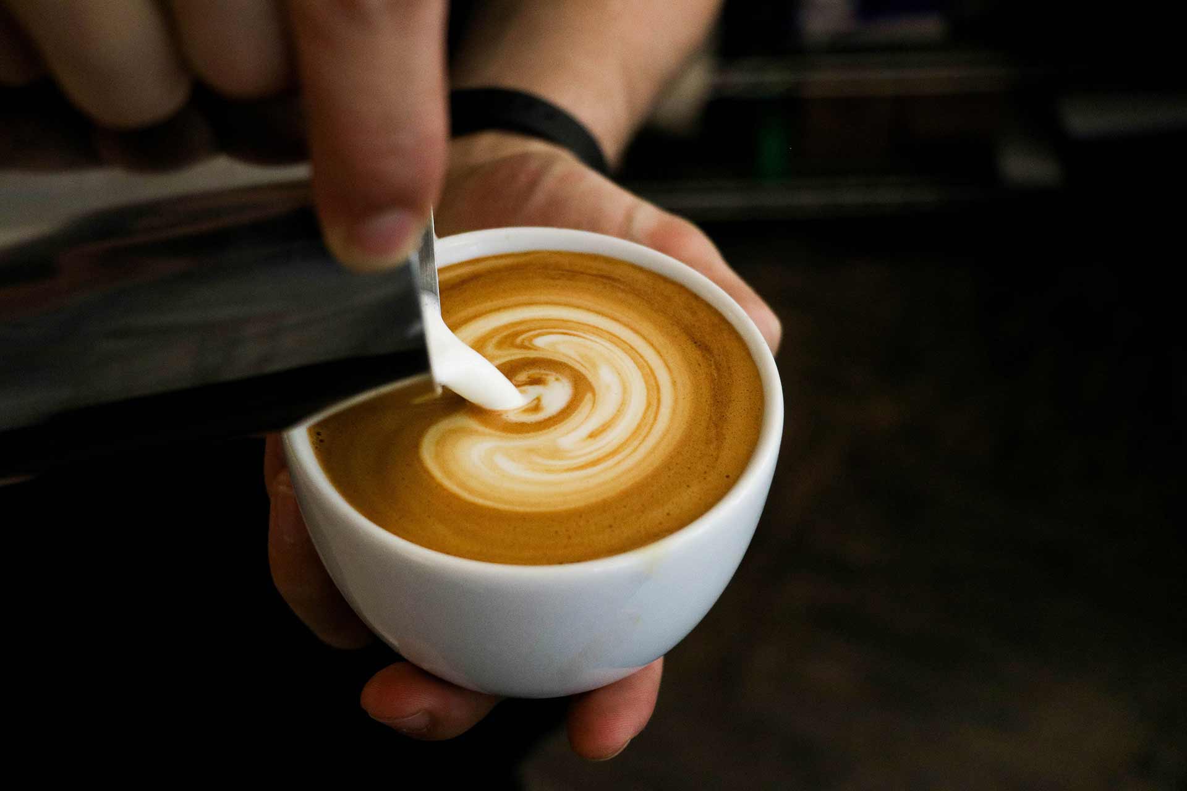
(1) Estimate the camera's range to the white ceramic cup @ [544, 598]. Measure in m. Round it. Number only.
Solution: 0.29
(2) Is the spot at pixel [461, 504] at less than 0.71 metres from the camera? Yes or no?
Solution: Yes
